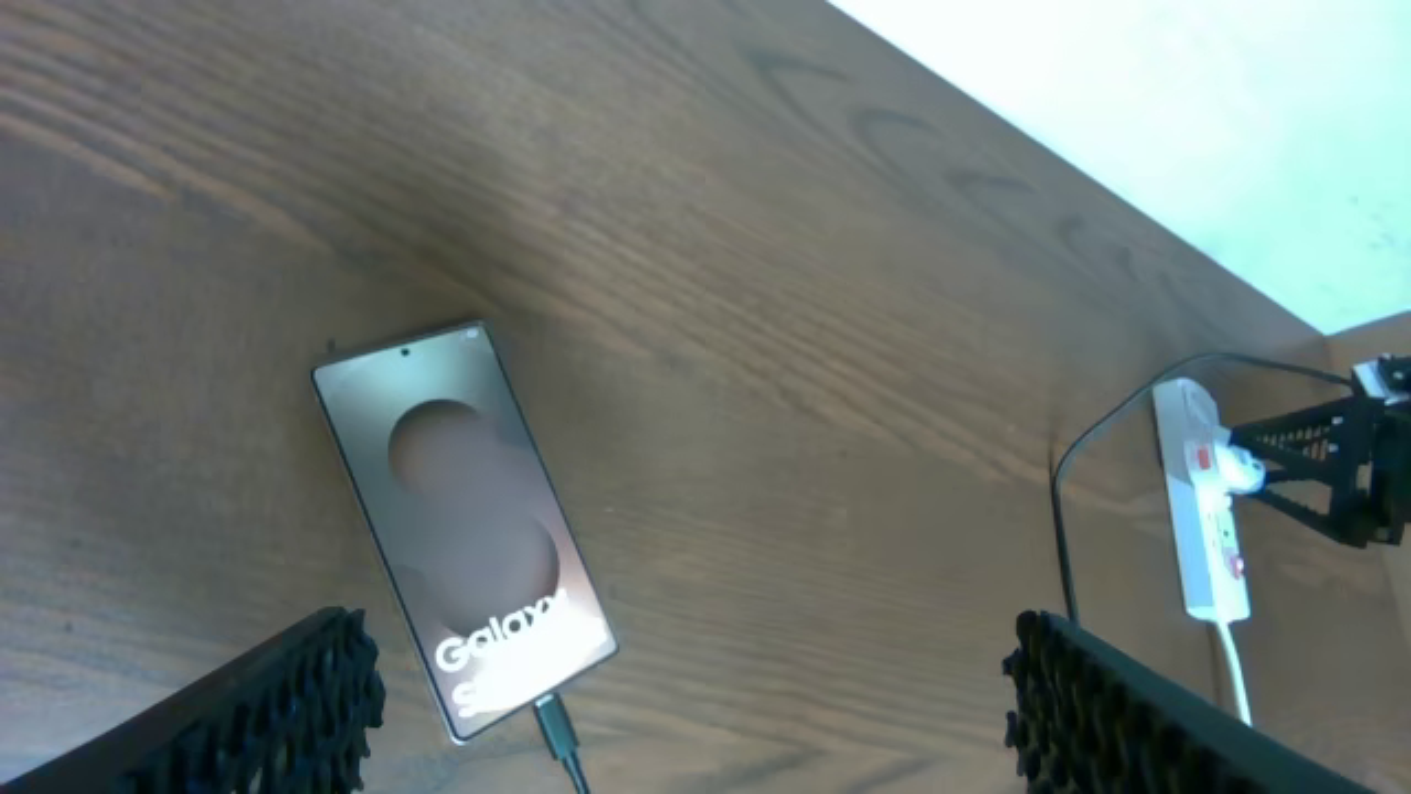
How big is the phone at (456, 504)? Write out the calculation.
Real size ≈ 15.9 cm
Edges: (392, 348), (537, 698)
Apparent size = √((537 - 392)² + (698 - 348)²) = 379 px
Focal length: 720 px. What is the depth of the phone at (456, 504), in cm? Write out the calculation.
Depth = focal length · real size / apparent size = 720 · 15.9 / 379 = 30.2 cm
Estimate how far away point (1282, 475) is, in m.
0.58
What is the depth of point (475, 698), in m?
0.28
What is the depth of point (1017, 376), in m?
0.55
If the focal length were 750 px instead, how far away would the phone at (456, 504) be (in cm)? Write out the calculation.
Depth = focal length · real size / apparent size = 750 · 15.9 / 379 = 31.5 cm
